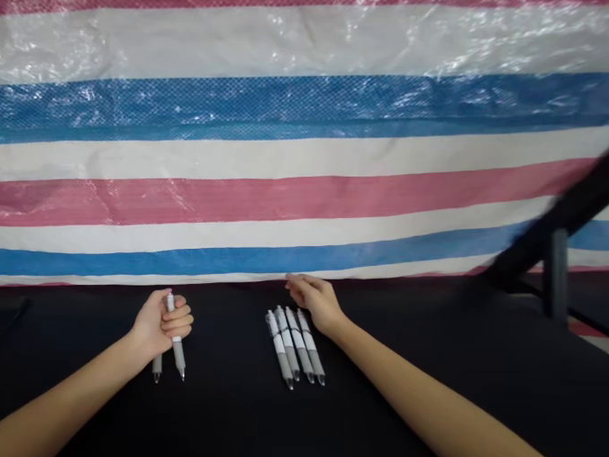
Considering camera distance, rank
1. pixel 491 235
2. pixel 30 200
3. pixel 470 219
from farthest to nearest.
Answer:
pixel 491 235, pixel 470 219, pixel 30 200

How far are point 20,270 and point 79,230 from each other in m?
0.16

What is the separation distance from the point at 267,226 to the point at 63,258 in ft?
0.96

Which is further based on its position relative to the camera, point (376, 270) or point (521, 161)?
point (376, 270)

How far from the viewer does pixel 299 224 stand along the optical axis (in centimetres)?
40.9

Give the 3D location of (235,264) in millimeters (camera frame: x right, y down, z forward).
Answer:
(-100, 73, 428)

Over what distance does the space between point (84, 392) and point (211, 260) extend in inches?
10.05

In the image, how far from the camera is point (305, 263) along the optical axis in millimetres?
472

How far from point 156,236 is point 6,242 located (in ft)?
0.68

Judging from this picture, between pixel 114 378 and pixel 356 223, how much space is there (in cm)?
39.3

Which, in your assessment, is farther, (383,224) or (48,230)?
(383,224)

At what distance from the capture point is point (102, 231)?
29.9 cm

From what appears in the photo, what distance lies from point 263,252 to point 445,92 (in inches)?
11.25

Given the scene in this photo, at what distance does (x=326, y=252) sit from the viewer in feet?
1.54

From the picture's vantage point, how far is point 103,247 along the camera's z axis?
1.018 feet

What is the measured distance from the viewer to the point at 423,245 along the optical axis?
1.786 feet

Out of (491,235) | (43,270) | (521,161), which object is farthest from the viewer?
(491,235)

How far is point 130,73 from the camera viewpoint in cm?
21.9

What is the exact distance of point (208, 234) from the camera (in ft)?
1.20

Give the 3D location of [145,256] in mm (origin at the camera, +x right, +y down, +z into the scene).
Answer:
(-211, 50, 349)

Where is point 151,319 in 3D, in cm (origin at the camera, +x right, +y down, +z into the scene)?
(-18.1, 15.2, 31.0)

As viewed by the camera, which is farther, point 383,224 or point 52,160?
point 383,224

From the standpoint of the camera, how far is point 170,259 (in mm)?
369
